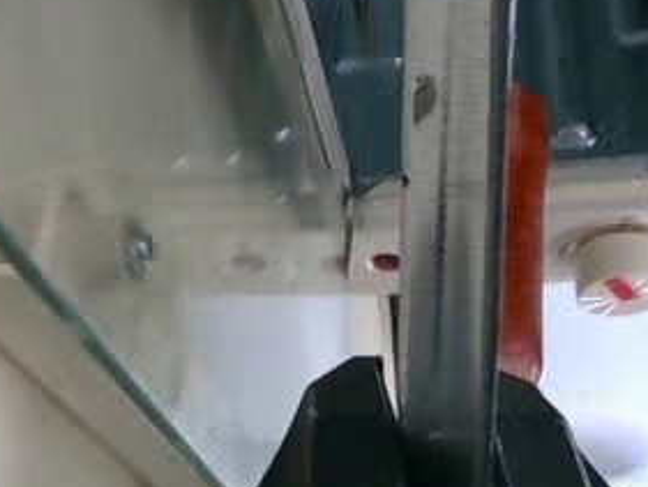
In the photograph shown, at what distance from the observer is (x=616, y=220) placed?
1.059 ft

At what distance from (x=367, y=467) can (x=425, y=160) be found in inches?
0.94

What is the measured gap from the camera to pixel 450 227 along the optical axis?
68 millimetres

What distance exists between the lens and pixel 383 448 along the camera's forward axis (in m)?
0.07

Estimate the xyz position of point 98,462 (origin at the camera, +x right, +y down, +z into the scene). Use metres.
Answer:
(-0.051, 0.049, 0.201)

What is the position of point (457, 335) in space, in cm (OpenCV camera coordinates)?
(1.0, 0.7, 6.7)

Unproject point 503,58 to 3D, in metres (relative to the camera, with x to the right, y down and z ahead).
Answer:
(0.013, -0.013, 0.068)

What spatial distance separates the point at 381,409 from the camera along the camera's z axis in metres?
0.08

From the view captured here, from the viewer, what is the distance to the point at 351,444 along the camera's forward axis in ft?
0.24

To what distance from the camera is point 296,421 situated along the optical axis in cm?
7.8

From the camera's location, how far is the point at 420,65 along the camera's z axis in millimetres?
69

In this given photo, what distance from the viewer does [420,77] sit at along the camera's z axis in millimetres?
69

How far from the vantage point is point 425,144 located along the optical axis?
0.227 ft
